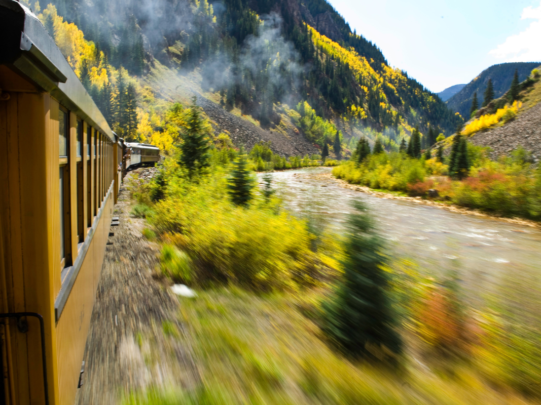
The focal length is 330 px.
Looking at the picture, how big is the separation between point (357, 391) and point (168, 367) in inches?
72.6

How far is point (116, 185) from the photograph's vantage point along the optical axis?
40.2 ft

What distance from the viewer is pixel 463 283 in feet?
22.6

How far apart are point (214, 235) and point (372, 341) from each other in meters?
3.73

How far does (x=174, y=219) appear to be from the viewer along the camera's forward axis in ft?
28.3

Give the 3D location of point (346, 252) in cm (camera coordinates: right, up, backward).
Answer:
(91, -60, -395)

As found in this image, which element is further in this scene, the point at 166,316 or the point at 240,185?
the point at 240,185

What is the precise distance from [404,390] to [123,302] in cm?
384

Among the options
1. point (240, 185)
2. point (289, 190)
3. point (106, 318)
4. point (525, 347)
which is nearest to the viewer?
point (525, 347)

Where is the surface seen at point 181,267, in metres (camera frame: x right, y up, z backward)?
(-1.57, -1.15, -5.97)

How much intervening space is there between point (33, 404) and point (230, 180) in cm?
782

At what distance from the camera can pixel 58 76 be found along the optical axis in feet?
5.62

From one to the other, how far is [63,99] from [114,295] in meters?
3.86

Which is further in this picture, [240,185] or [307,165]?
[307,165]

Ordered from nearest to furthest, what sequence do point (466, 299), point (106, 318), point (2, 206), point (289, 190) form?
1. point (2, 206)
2. point (106, 318)
3. point (466, 299)
4. point (289, 190)

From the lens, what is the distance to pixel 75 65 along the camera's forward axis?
242 ft

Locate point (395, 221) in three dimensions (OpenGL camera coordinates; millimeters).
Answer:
(5702, -889, -15037)

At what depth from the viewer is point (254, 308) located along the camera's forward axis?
15.4 feet

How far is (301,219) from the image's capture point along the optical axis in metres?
8.55

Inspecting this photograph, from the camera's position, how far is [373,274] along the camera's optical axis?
12.2 ft

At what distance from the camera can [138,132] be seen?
195ft

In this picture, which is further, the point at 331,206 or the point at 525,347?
the point at 331,206

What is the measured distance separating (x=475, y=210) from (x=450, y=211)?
1.35 m
